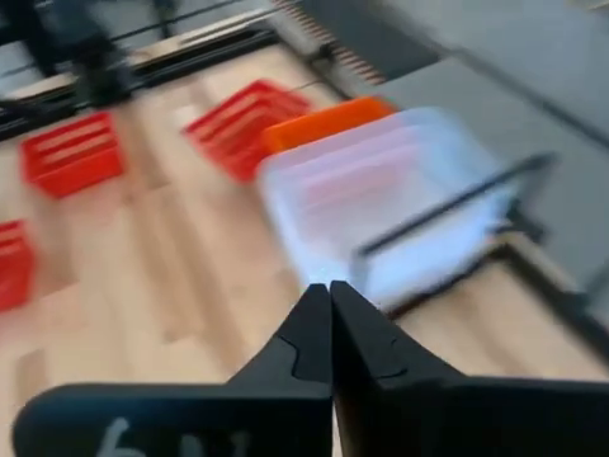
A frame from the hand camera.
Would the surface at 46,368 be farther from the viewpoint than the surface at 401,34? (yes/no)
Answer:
no
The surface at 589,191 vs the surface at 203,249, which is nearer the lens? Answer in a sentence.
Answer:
The surface at 203,249 sits closer.
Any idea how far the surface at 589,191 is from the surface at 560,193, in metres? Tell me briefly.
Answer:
Somewhere around 0.11 m.
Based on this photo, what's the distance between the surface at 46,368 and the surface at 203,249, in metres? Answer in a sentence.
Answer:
It's about 0.23 m.
